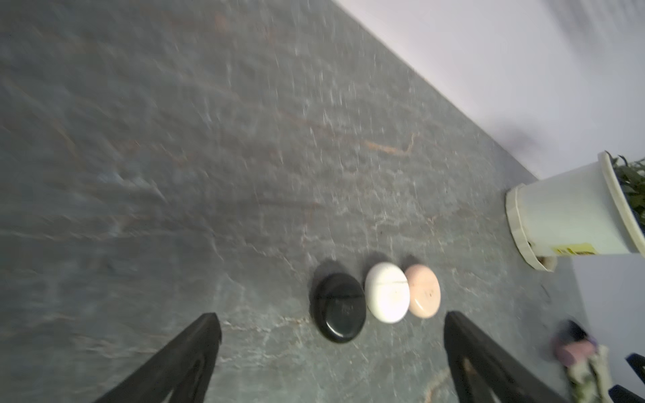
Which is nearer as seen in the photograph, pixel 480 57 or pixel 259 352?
pixel 259 352

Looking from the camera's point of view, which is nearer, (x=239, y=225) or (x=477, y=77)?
(x=239, y=225)

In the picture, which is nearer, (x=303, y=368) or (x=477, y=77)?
(x=303, y=368)

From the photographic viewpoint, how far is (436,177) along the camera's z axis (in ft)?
1.106

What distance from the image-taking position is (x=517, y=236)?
1.360ft

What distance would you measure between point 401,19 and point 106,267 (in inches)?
18.23

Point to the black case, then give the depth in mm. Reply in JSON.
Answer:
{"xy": [338, 307], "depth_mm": 177}

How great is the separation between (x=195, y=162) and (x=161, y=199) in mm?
33

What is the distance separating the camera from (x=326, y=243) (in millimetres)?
208

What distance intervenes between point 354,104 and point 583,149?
0.635 metres

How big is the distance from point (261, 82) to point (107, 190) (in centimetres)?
14.7

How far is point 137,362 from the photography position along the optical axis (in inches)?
4.86

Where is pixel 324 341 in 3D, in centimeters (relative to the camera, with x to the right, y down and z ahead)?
(-0.1, 10.8, 18.3)

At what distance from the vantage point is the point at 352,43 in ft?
1.040

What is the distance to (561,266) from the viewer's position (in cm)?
52.7

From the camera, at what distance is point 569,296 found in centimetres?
50.2

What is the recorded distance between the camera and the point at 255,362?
153 millimetres

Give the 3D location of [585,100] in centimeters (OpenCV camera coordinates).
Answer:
(50.4, -17.8, 43.7)
